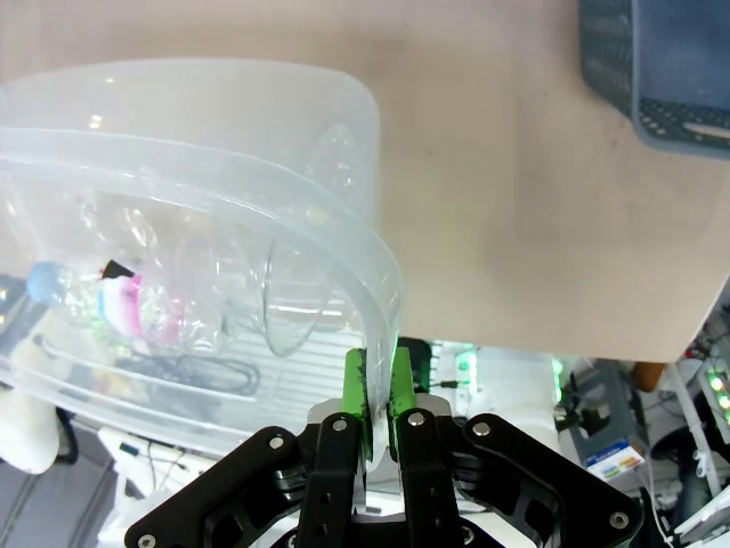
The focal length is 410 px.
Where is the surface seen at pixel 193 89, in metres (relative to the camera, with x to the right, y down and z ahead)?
(-0.158, -0.179, 0.333)

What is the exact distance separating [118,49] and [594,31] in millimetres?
426

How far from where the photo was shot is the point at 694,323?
16.15 inches

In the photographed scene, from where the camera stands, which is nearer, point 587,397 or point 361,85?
point 361,85

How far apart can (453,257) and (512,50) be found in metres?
0.207

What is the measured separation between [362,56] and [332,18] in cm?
4.1

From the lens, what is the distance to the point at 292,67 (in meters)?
0.319

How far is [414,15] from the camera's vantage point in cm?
28.1

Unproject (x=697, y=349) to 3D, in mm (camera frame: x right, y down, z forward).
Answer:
(1551, 309, 1478)

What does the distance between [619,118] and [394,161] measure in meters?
0.212

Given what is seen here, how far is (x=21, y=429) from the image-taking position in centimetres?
46.0

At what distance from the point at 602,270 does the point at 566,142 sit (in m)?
0.149

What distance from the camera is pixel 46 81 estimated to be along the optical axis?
1.099ft

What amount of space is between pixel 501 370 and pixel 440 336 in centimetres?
17.4

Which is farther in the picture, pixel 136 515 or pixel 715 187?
pixel 136 515

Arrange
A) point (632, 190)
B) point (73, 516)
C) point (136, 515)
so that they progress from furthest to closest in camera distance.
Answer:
point (73, 516) > point (136, 515) > point (632, 190)

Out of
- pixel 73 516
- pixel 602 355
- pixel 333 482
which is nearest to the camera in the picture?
pixel 333 482

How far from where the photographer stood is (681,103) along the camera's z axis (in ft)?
0.896

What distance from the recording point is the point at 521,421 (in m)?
0.498

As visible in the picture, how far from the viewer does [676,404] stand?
5.617 feet

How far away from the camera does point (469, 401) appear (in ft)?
1.983

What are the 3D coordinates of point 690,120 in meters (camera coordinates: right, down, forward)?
(0.263, -0.132, 0.242)

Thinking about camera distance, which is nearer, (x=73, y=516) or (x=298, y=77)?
(x=298, y=77)
